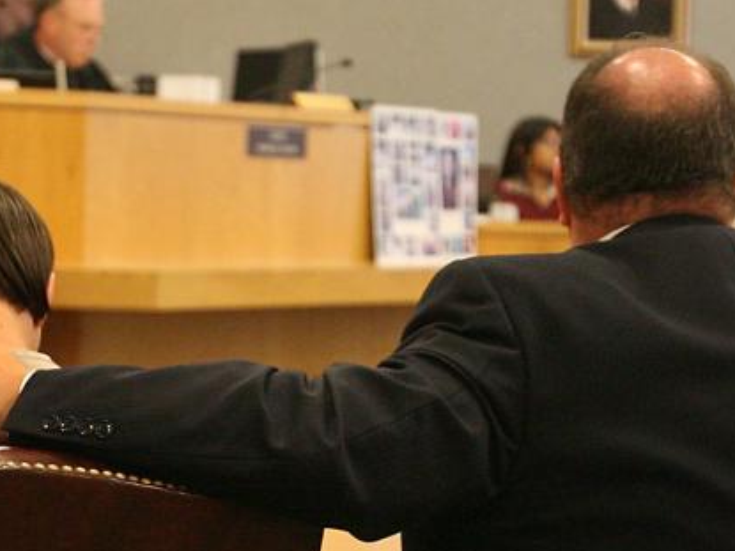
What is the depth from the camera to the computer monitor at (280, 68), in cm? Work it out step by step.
Opposite edges: (233, 73), (318, 73)
Real size across the line of sight ≈ 25.8 cm
Apparent size = 318 - 233 = 85 px
Focal length ≈ 1970 px
Depth = focal length · real size / apparent size = 1970 · 25.8 / 85 = 598.0 cm
